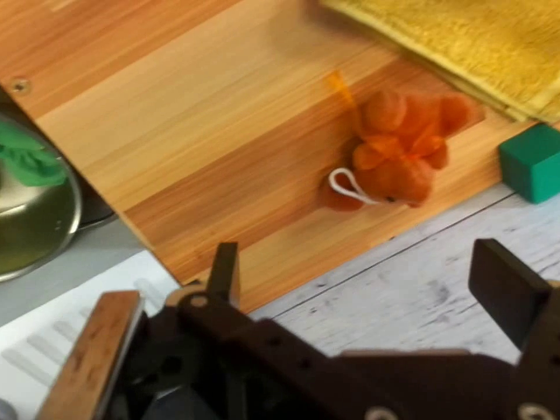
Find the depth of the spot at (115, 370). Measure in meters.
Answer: 0.088 m.
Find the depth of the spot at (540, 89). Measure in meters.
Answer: 0.224 m.
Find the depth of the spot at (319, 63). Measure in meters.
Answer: 0.205 m.
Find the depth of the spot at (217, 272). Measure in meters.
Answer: 0.131 m.
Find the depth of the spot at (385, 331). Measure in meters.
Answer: 0.233 m.
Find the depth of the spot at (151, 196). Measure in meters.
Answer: 0.224 m.
